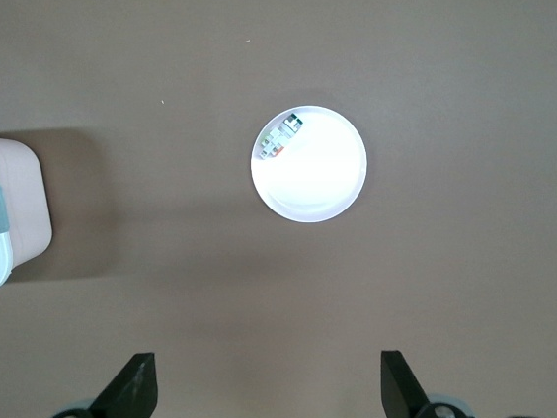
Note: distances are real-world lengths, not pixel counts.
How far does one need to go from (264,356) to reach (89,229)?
37.8cm

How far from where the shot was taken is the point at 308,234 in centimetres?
64.3

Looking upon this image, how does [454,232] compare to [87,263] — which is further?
[87,263]

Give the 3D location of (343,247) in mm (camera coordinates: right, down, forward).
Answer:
(110, 65, 642)

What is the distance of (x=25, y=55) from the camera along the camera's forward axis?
632 mm

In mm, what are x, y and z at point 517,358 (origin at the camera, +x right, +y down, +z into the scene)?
(424, 265, 649)

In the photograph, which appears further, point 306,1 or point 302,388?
point 302,388

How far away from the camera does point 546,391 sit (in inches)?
25.78

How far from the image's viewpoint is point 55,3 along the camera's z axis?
2.024 feet

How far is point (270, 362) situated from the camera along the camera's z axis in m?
0.68

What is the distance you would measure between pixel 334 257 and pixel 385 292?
108 mm

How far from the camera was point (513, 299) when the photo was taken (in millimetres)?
635

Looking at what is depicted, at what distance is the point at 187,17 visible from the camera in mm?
606

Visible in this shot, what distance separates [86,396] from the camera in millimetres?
716

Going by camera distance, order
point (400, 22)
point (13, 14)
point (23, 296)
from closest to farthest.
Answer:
point (400, 22)
point (13, 14)
point (23, 296)

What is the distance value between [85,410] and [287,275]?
1.804ft

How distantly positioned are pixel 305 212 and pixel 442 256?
244 mm

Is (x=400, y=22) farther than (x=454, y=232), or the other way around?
(x=454, y=232)

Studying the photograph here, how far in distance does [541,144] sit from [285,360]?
1.842ft

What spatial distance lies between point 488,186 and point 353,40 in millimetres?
320

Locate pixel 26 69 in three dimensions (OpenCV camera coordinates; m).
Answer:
(-0.407, -0.225, 0.635)

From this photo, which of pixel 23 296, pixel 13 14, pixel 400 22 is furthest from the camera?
pixel 23 296

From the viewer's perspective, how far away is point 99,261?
0.68 metres
